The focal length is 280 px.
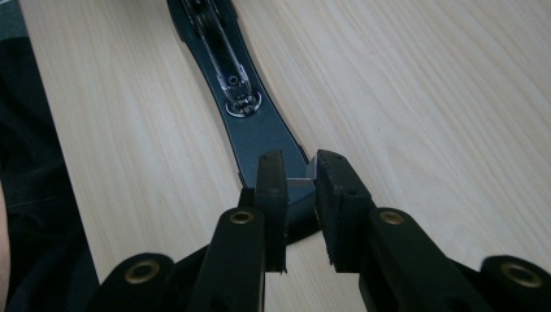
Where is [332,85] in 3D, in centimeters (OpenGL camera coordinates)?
(4.8, 5.9, -23.8)

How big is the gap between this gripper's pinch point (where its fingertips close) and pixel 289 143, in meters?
0.104

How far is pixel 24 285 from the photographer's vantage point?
232 millimetres

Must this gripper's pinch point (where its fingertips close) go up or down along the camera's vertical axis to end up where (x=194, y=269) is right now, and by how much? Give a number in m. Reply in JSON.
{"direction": "down", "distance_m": 0.020}

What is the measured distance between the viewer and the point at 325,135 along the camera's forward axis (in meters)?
0.226

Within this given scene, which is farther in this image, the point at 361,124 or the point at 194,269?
the point at 361,124

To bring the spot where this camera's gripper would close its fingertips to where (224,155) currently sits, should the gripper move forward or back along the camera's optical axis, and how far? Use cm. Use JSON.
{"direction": "forward", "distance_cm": 11.3}

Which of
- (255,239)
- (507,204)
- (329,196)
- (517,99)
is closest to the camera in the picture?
(255,239)

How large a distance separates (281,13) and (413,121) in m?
0.152

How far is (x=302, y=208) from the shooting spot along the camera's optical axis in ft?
0.638

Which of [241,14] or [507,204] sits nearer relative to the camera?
[507,204]

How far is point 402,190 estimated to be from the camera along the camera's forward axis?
8.33 inches

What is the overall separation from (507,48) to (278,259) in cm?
28.2

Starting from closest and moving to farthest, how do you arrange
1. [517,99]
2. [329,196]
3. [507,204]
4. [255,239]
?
[255,239] → [329,196] → [507,204] → [517,99]

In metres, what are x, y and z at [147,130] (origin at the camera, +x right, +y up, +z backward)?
(-0.106, 0.021, -0.235)

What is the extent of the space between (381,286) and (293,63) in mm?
212

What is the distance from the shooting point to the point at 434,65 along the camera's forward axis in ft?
0.782

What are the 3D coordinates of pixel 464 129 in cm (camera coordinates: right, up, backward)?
(15.0, 2.1, -22.2)

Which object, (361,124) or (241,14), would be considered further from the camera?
(241,14)

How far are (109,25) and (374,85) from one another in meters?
0.251

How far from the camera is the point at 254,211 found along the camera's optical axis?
2.93 inches

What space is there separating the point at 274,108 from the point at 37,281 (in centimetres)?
24.5

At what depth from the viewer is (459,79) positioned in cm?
23.4

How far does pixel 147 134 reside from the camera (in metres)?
0.234

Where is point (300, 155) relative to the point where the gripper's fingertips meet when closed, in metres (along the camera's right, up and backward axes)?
(0.011, 0.007, -0.102)

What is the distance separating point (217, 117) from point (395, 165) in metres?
0.147

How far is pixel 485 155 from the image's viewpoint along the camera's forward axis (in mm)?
216
